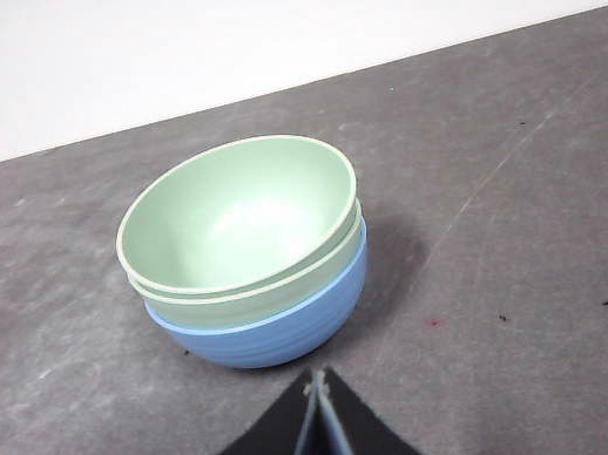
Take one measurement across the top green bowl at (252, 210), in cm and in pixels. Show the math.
Actual size ≈ 13.1 cm
Opposite edges: (119, 255), (355, 177)
Apparent size = √((355 − 119)² + (255 − 177)²) = 249 px
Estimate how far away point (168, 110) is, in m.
0.78
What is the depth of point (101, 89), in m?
0.77
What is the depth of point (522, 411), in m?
0.24
